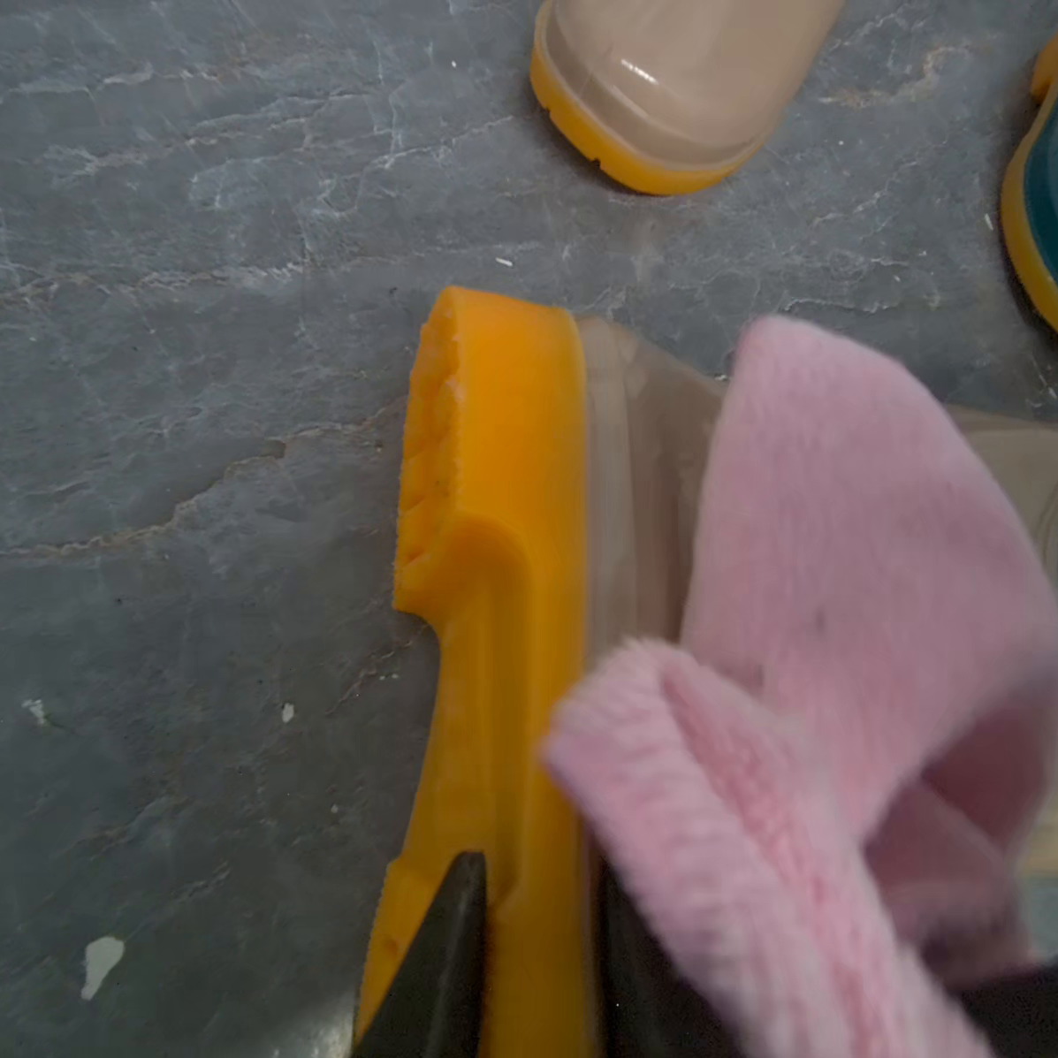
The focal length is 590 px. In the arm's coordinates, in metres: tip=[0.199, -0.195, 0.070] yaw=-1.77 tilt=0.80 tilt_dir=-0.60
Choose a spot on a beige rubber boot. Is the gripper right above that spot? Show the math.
Beige rubber boot: at (666, 82)
Where the gripper would land: (546, 872)
Offset right in the picture ~ 0.051 m
Offset up in the picture ~ 0.202 m
Picture right, in the arm's axes = (cos(yaw), sin(yaw)) = (cos(-1.77), sin(-1.77)) = (-0.198, -0.980)
Picture up, in the arm's axes = (-sin(yaw), cos(yaw)) = (0.980, -0.198)
Move = offset right * picture right + offset up * picture up = 0.051 * (-0.198, -0.980) + 0.202 * (0.980, -0.198) = (0.188, -0.090) m
New position = tip + move = (0.199, -0.195) + (0.188, -0.090) = (0.387, -0.285) m
Distance to move = sqrt(0.188**2 + (-0.090)**2) = 0.208 m
Lined up (within 0.02 m)? 0.208 >= 0.02, so no
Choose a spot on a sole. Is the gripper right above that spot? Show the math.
Sole: at (1038, 281)
Where the gripper would land: (546, 872)
Offset right in the picture ~ 0.274 m
Offset up in the picture ~ 0.209 m
Picture right, in the arm's axes = (cos(yaw), sin(yaw)) = (cos(-1.77), sin(-1.77)) = (-0.198, -0.980)
Picture up, in the arm's axes = (-sin(yaw), cos(yaw)) = (0.980, -0.198)
Move = offset right * picture right + offset up * picture up = 0.274 * (-0.198, -0.980) + 0.209 * (0.980, -0.198) = (0.151, -0.310) m
New position = tip + move = (0.199, -0.195) + (0.151, -0.310) = (0.350, -0.505) m
Distance to move = sqrt(0.151**2 + (-0.310)**2) = 0.345 m
Lined up (within 0.02 m)? 0.345 >= 0.02, so no
